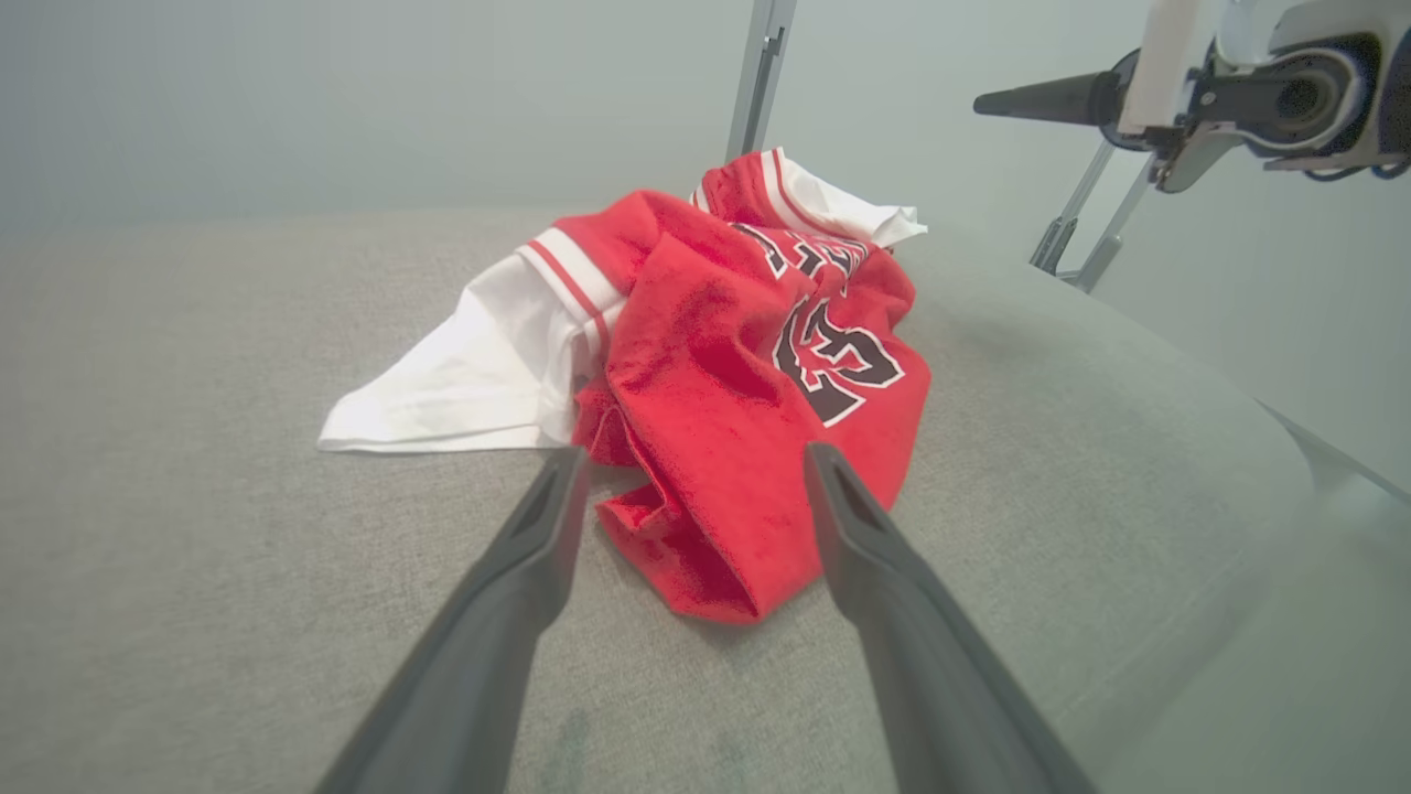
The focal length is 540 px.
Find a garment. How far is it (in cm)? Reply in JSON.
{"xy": [692, 315], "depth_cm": 19.4}
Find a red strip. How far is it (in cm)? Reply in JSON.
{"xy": [580, 296], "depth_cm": 19.4}
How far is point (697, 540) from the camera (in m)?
0.180
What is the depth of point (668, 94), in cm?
71.8
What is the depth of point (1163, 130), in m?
0.259
